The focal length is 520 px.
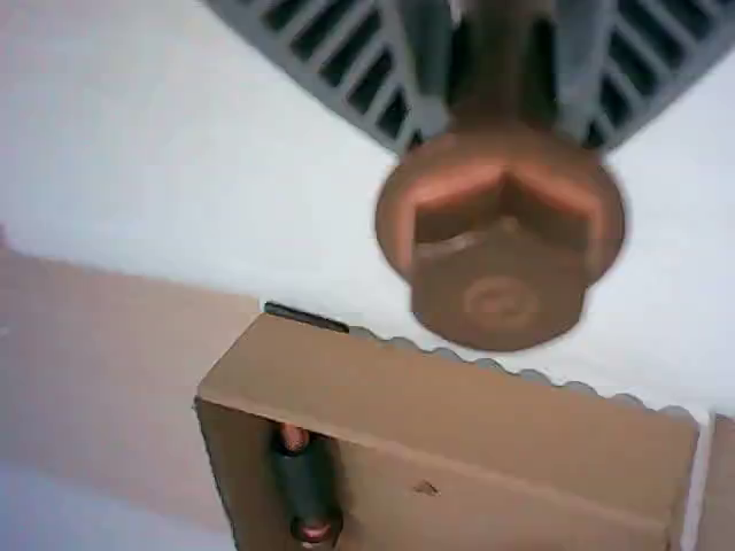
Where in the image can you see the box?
(459, 436)

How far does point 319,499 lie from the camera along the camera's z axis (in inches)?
9.14
